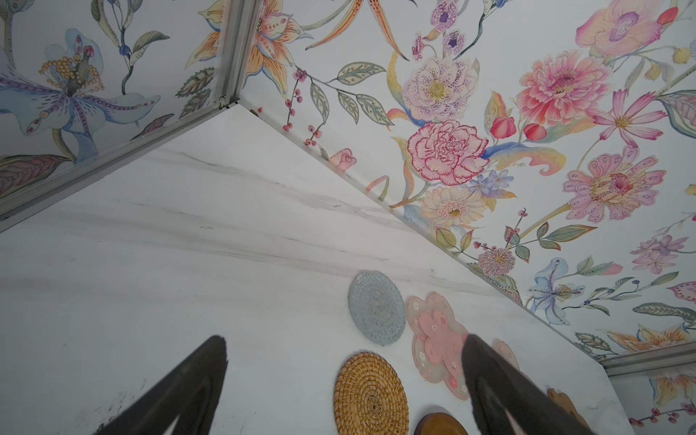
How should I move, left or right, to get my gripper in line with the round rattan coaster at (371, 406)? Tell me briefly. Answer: right
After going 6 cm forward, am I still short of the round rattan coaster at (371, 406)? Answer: yes
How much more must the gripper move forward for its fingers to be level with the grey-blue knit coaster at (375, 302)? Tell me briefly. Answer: It's 22.0 cm.
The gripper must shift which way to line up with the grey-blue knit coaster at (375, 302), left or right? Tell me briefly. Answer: That's right.
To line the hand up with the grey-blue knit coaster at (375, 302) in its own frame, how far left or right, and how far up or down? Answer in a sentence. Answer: Move the gripper 5.2 cm to the right and 20.2 cm down.
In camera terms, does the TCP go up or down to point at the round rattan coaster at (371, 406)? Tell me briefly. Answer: Down.
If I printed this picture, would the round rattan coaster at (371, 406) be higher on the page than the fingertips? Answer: No.
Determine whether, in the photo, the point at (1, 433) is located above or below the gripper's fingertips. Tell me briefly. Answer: In the photo, the point at (1, 433) is below the gripper's fingertips.
